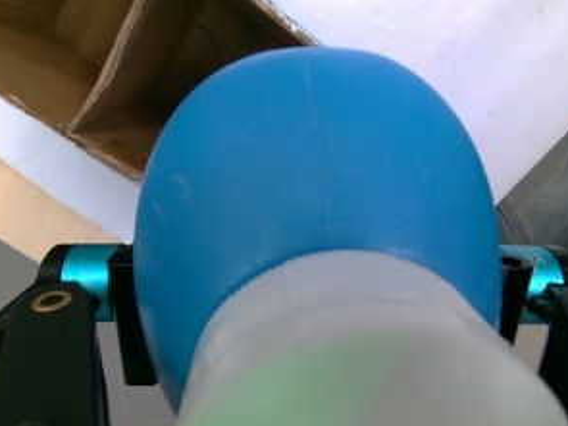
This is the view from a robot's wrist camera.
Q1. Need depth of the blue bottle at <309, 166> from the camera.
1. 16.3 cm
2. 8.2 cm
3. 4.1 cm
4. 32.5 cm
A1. 2.

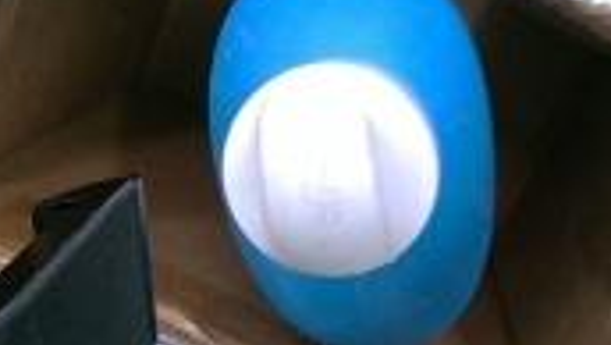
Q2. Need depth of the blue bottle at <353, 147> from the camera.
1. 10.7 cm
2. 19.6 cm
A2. 1.

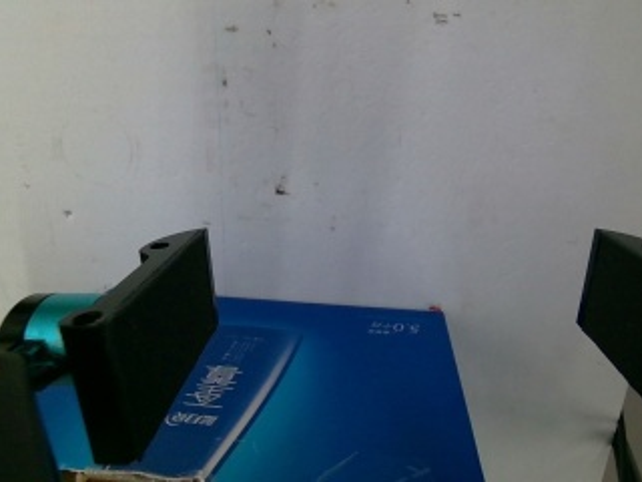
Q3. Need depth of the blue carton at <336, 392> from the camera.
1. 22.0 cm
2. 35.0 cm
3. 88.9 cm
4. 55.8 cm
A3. 1.

